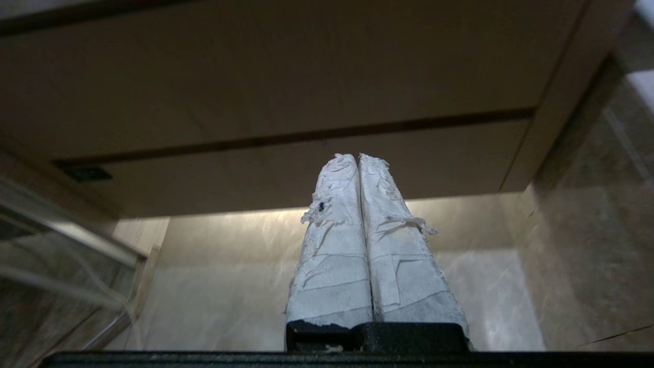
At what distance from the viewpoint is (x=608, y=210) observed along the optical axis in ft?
1.682

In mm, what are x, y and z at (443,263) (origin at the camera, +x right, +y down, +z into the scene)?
(319, 222, 918)

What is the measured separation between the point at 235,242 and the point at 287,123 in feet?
2.041

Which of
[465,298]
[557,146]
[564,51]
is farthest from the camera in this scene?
[465,298]

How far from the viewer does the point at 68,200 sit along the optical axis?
0.796 metres

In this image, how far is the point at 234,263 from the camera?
3.437 feet

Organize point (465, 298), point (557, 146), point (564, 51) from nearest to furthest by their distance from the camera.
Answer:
point (564, 51), point (557, 146), point (465, 298)

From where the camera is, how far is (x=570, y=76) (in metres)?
0.493

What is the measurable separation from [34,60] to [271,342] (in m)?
0.790

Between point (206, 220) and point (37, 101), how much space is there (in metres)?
0.660

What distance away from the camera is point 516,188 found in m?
0.760

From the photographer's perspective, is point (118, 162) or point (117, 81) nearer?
point (117, 81)

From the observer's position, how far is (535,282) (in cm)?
80.3

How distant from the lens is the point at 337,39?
0.447m

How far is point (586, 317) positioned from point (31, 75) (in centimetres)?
103.1

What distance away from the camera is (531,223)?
0.806 metres

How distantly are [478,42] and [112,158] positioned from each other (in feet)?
2.378

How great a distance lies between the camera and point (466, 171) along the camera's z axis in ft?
2.338

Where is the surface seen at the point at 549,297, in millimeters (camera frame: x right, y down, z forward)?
(503, 259, 746)

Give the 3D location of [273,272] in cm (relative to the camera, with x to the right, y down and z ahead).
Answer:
(-17.1, 26.9, 100.5)

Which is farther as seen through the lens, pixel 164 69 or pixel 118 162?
pixel 118 162

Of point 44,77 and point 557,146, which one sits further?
point 557,146

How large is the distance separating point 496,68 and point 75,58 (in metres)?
0.619
